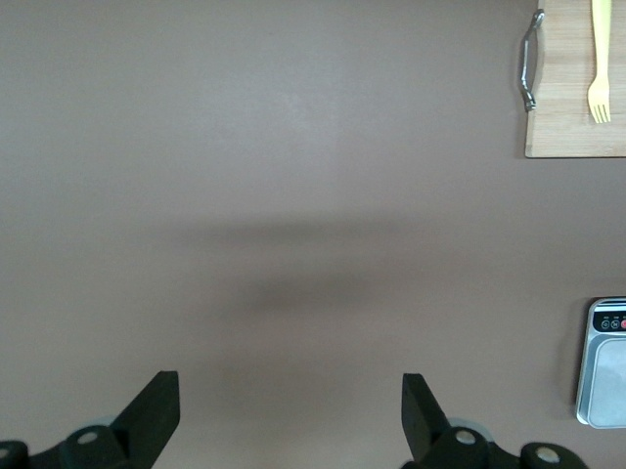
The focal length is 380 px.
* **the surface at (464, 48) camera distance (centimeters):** 47.0
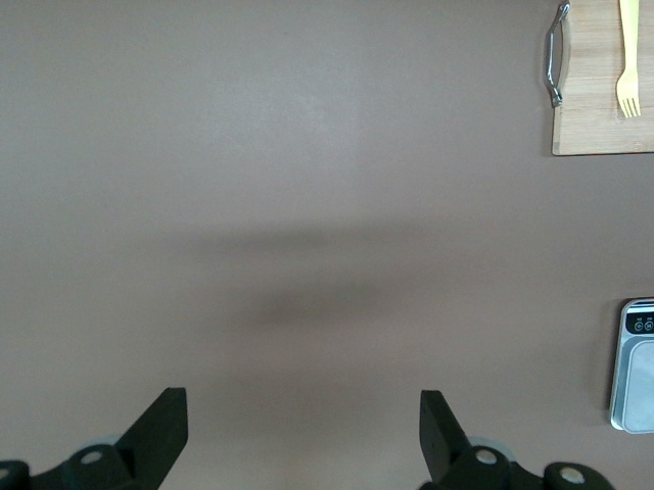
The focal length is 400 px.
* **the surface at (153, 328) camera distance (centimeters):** 52.7
